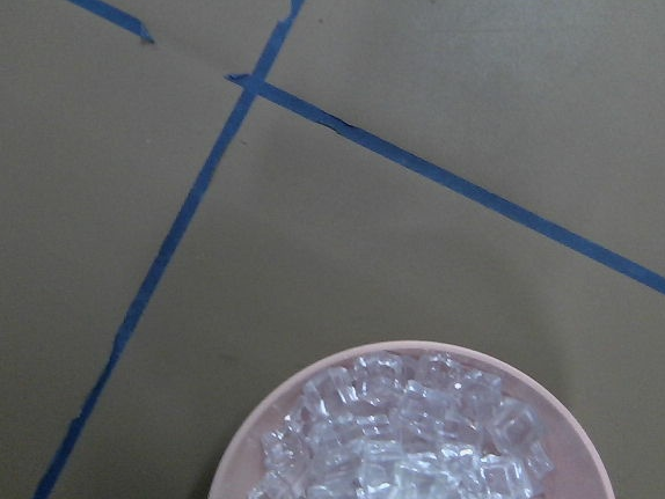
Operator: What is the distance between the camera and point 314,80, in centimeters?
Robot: Depth: 35.5 cm.
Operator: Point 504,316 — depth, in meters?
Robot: About 0.354 m.
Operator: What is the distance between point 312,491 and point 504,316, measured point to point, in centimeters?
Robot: Looks like 16.3 cm.
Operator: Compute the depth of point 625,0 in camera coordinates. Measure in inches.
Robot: The camera is 13.7 in from point 625,0.
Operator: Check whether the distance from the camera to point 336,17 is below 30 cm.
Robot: no
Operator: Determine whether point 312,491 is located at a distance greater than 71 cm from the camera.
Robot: no
